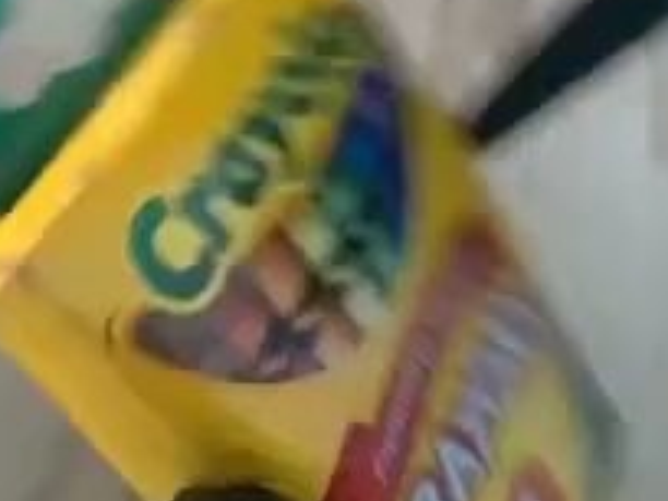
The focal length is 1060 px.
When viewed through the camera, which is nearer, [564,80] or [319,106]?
[319,106]

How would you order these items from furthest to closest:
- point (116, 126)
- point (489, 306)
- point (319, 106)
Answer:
point (489, 306) > point (319, 106) > point (116, 126)

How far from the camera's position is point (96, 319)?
9.2cm

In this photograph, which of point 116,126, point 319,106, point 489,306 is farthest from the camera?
point 489,306

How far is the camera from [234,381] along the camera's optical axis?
0.101 metres

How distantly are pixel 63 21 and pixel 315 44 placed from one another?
0.029 metres

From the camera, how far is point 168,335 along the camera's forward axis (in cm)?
9.7

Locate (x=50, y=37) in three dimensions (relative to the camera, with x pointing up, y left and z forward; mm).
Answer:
(22, 29, 108)

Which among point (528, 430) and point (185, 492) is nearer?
point (185, 492)

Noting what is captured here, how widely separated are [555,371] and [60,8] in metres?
0.085

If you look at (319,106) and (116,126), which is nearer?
(116,126)

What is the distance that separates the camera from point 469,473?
5.08 inches

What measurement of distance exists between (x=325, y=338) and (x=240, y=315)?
13mm

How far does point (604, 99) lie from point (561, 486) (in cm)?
14.8

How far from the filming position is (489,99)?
0.497 ft

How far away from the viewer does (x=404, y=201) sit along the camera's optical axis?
131 millimetres

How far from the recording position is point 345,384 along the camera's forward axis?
113 mm

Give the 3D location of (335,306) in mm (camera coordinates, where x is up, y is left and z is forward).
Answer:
(-6, 0, 115)

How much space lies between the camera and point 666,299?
236 mm

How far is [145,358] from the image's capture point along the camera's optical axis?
94 millimetres

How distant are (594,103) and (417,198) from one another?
0.153 m

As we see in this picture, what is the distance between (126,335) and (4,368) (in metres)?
0.094

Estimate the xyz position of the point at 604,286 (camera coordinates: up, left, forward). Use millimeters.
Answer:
(-8, -54, 233)
